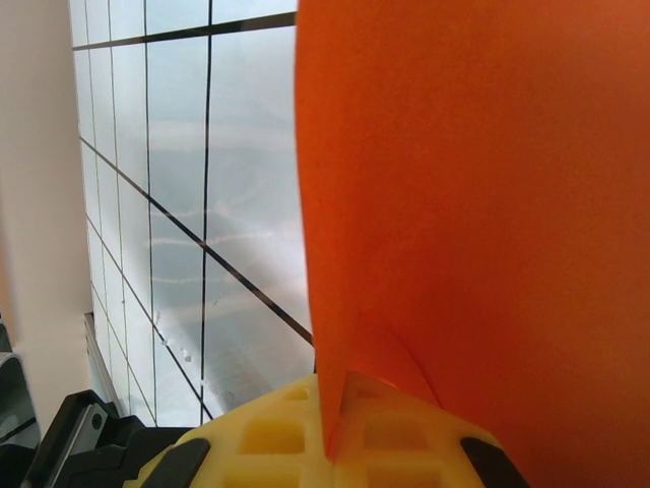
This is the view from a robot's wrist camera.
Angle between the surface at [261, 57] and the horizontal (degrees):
0°
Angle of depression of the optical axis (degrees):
37°
